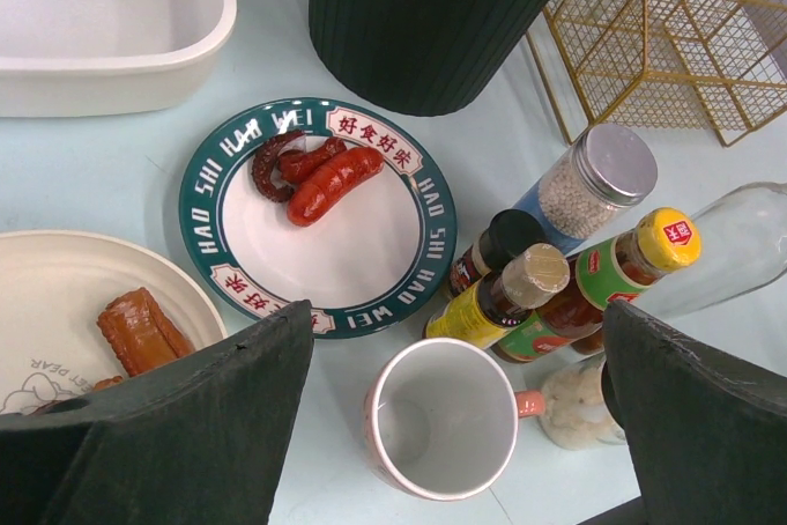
With a gradient filter shading the lower part of the frame, which of the yellow-capped sauce bottle near (490, 308) or the white-and-pink mug receives heavier shading?
=> the white-and-pink mug
Turning the photo upside down by flipping it top to bottom, on which side would the cream plate near (49, 276) appear, right or left?
=> left
